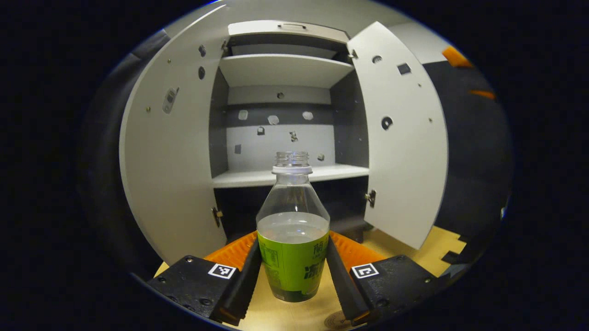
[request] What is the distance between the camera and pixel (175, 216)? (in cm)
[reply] Looks like 15.0 cm.
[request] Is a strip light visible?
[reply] no
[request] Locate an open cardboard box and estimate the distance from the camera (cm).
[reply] I can't find the open cardboard box in this picture.
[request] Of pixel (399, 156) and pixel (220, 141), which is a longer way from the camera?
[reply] Pixel (220, 141) is more distant.
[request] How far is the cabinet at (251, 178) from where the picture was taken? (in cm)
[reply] Somewhere near 39.7 cm.
